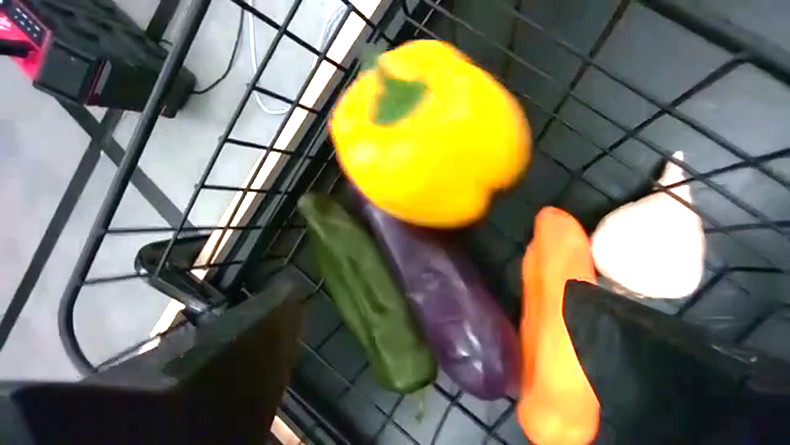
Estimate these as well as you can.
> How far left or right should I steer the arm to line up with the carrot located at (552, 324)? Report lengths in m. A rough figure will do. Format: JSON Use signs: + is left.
{"left_m": -0.06}
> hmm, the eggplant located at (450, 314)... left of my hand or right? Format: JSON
{"value": "right"}
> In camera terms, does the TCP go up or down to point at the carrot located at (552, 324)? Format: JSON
{"value": "down"}
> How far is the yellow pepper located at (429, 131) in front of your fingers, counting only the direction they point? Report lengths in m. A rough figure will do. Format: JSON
{"value_m": 0.06}
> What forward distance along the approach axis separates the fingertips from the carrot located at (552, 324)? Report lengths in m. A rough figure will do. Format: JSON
{"value_m": 0.06}
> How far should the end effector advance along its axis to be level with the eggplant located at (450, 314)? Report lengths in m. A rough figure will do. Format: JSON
{"value_m": 0.07}
